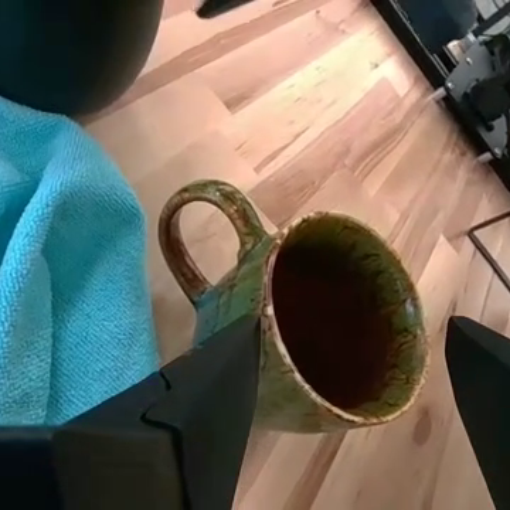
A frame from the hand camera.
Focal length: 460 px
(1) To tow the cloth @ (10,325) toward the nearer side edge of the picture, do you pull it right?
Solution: no
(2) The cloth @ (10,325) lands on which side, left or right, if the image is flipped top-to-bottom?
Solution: left
